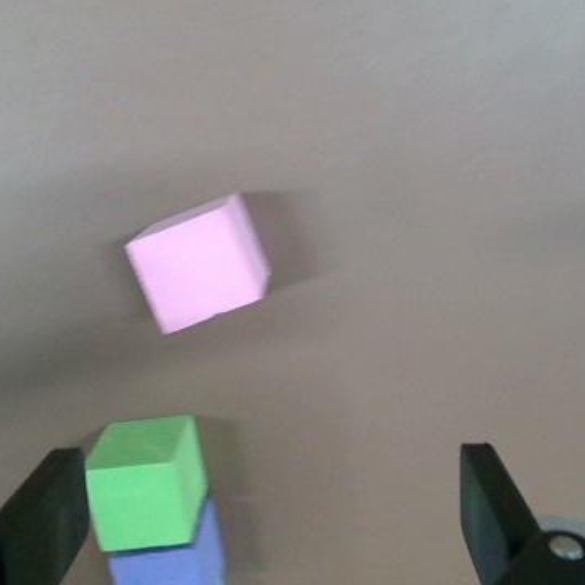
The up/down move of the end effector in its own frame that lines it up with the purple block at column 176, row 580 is 20.5 cm down.
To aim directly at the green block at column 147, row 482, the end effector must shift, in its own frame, down.
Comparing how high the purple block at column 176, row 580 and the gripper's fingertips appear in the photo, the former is lower.
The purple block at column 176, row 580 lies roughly 31.9 cm from the fingertips.
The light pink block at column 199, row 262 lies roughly 21.8 cm from the fingertips.
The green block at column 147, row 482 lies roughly 27.7 cm from the fingertips.
